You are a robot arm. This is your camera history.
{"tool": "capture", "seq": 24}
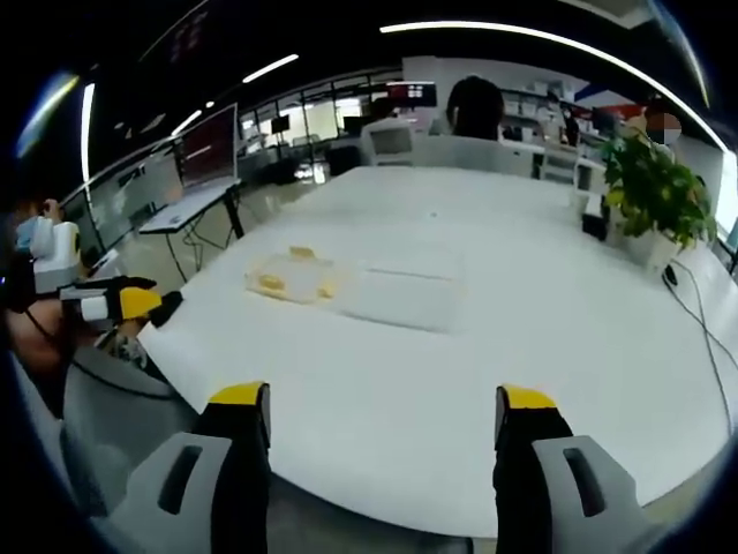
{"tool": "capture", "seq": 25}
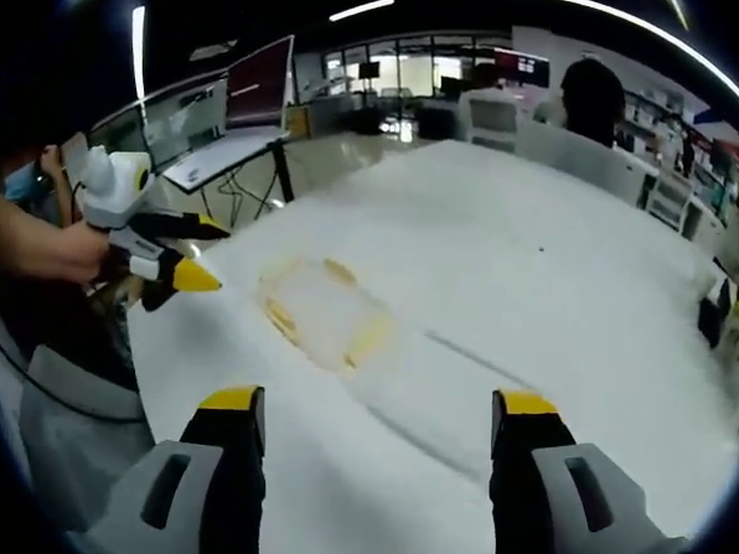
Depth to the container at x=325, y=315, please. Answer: 31.0 cm, roughly.
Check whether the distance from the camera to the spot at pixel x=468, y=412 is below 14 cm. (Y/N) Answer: N
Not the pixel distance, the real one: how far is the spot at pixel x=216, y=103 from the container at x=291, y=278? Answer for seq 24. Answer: Best guess: 649.0 cm.
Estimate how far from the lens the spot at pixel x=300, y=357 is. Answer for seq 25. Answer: About 26.8 cm from the camera.
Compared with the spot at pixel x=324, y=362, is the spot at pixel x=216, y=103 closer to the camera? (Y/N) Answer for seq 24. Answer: N
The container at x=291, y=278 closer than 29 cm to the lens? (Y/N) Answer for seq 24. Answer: N
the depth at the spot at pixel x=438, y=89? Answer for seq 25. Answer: Close to 383.3 cm.
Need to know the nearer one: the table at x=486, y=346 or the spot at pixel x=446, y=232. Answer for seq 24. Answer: the table at x=486, y=346
